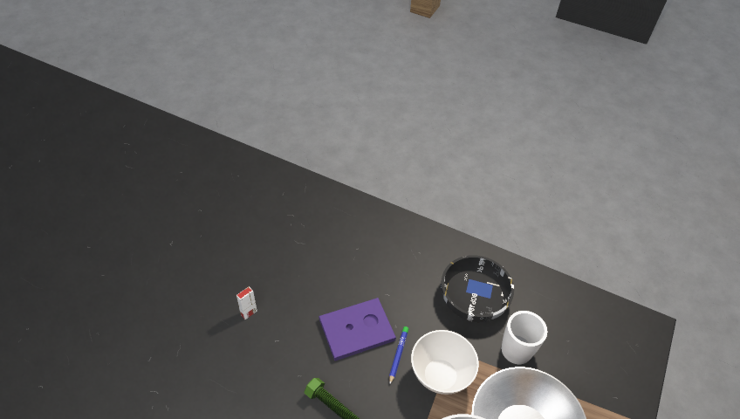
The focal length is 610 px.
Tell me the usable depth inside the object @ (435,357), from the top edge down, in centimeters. 4
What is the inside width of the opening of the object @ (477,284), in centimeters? 10
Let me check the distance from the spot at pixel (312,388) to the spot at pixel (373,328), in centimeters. 13
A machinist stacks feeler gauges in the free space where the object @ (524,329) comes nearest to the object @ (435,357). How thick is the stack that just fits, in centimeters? 5
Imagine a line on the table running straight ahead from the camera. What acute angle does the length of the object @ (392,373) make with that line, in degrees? 14
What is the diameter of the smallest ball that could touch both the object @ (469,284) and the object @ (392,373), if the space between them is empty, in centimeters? 7
